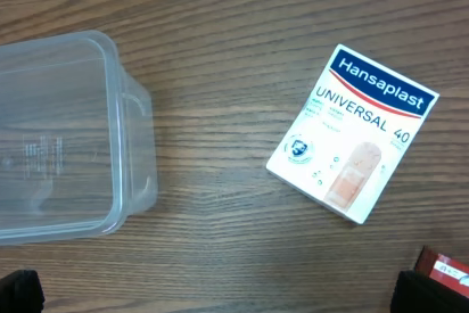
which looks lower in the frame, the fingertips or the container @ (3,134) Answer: the fingertips
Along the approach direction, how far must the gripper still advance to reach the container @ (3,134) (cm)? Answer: 26 centimeters
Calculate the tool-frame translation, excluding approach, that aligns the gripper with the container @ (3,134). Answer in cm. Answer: left by 20 centimeters, down by 6 centimeters
